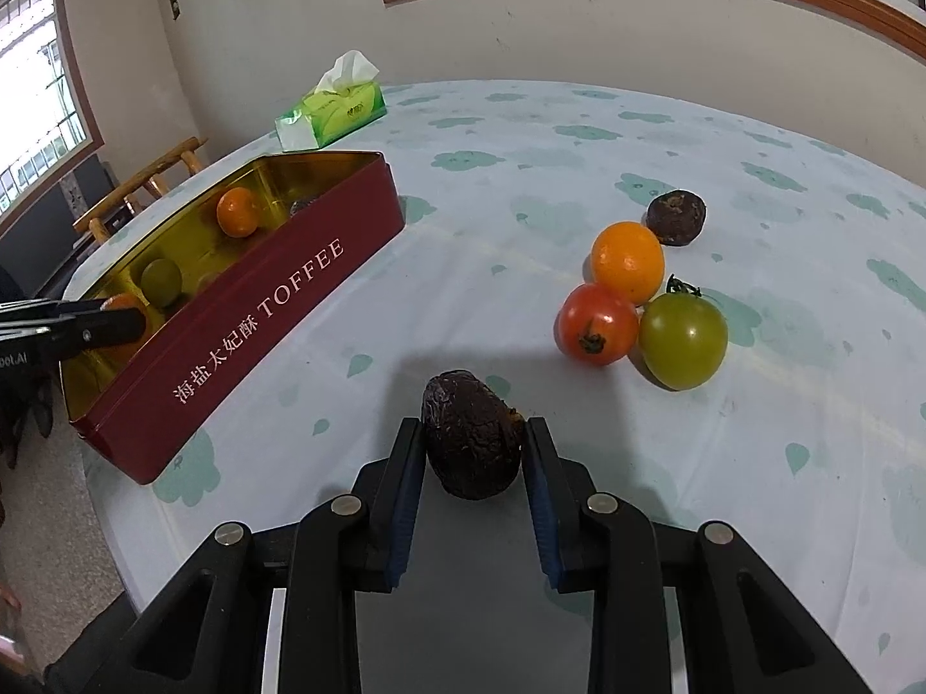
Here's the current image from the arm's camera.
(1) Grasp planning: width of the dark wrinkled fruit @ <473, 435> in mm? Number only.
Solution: 28
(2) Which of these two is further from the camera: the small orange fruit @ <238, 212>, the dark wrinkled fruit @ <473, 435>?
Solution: small orange fruit
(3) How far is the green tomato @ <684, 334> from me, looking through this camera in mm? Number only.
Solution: 123
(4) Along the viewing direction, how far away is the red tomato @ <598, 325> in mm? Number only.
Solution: 140
